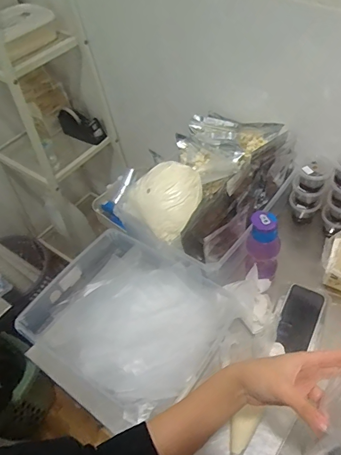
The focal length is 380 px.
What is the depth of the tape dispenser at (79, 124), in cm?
120.9
